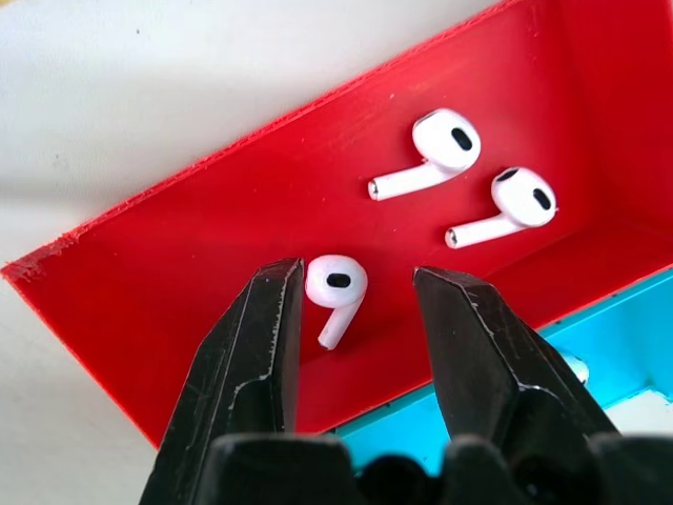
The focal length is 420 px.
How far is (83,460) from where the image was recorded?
0.142 metres

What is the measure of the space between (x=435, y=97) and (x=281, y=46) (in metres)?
0.044

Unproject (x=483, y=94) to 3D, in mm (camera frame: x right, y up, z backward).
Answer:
(43, 43, -117)

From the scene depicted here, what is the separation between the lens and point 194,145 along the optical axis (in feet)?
0.375

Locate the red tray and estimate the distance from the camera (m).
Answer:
(190,241), 0.120 m

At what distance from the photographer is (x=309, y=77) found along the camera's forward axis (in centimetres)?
11.3

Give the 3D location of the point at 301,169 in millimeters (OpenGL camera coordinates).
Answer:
(-8, 22, -118)

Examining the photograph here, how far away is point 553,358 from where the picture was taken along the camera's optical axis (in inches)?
2.63

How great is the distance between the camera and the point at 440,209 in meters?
0.126

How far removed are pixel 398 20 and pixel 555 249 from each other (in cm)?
8.4

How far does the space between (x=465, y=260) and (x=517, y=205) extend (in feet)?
0.080

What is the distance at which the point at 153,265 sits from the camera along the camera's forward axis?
120 millimetres

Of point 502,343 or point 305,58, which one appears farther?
point 305,58

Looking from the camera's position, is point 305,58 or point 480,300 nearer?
point 480,300

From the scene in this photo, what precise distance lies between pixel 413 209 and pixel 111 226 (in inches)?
3.43

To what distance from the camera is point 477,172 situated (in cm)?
12.3

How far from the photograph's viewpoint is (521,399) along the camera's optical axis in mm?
63

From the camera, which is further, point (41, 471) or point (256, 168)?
point (41, 471)
